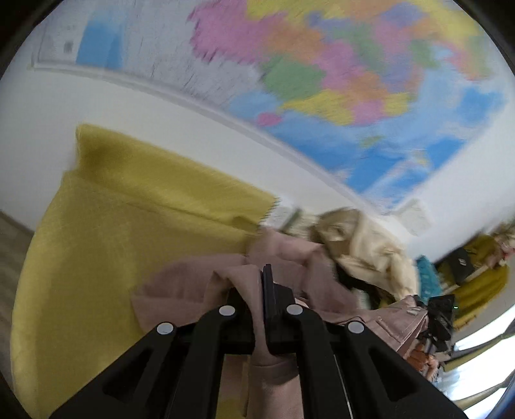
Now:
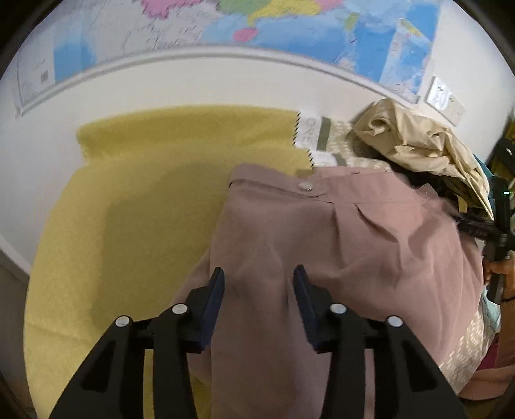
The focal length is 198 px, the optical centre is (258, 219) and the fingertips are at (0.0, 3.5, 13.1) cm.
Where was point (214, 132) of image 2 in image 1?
[198, 192]
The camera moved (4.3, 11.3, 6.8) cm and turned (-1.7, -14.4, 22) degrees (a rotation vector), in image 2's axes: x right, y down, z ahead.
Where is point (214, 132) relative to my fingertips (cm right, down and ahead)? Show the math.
Same point in image 1: (198, 192)
Lens distortion: too large to triangulate
Depth ≈ 30.7 cm
Right of the camera ≈ -7.5 cm
Down from the camera ≈ -14.8 cm
Offset = (right, down, depth) − fingertips = (-7.5, -14.8, 30.7) − (0.0, 3.5, 13.1) = (-7.5, -18.3, 17.6) cm
Between the fingers? no
